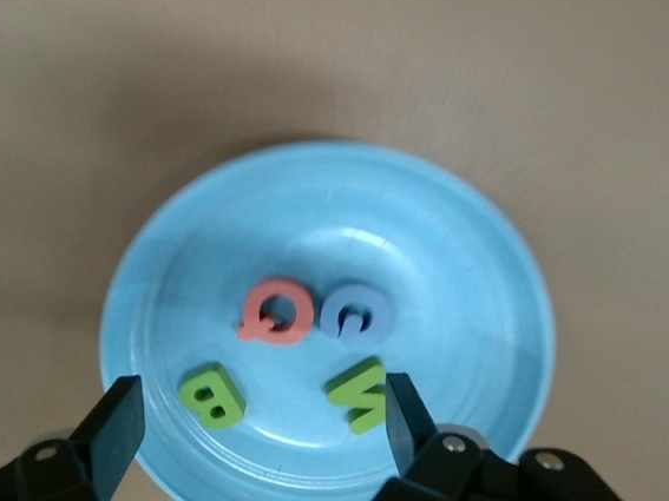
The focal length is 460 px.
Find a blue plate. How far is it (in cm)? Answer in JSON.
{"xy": [319, 212], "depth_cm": 20.3}
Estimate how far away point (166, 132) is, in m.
0.20
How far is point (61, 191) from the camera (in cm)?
21.1
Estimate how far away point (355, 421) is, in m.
0.22
